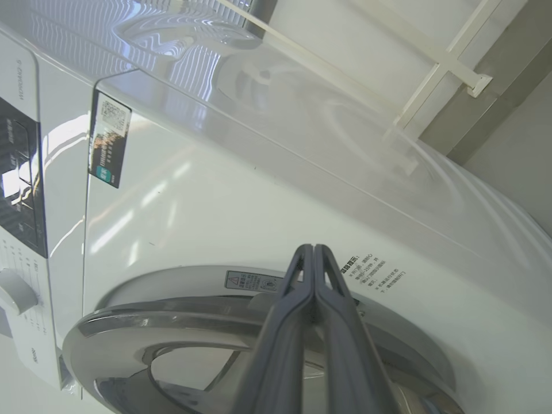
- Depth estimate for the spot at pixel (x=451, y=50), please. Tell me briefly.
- The spot at pixel (x=451, y=50) sits about 813mm away.
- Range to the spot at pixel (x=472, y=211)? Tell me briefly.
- That's 383mm.
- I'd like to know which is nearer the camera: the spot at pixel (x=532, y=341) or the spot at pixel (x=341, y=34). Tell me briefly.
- Pretty sure it's the spot at pixel (x=532, y=341).
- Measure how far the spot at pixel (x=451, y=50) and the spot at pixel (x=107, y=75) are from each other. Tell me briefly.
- About 963mm apart.
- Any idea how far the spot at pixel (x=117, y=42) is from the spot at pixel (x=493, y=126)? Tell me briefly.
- Straight line: 937mm.
